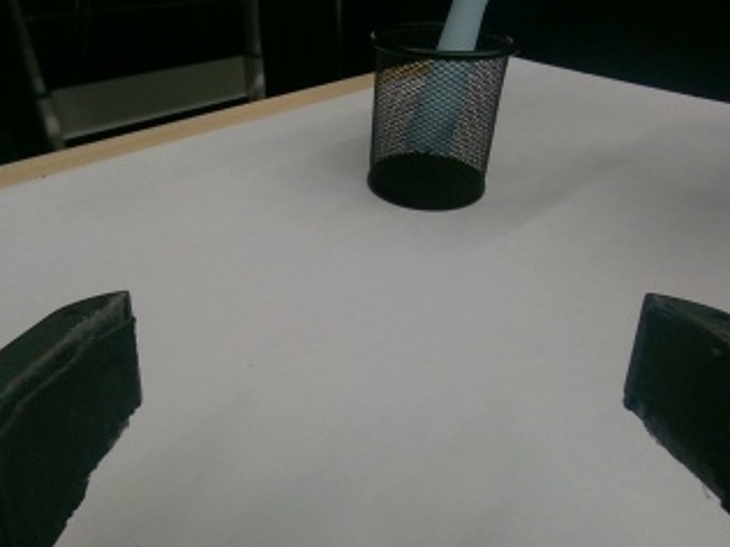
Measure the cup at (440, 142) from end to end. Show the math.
Physical span ~ 9.6 cm
Opposite edges: (438, 209), (443, 52)
Span in pixels = sqrt((443 - 438)**2 + (209 - 52)**2) = 157 px
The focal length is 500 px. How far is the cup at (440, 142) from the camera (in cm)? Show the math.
Distance from the camera = focal length * physical span / span in pixels = 500 * 9.6 / 157 = 30.6 cm
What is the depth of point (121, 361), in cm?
8.3
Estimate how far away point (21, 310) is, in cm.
24.2
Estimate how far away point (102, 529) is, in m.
0.157
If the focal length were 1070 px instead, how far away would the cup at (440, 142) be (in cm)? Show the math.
Distance from the camera = focal length * physical span / span in pixels = 1070 * 9.6 / 157 = 65.4 cm
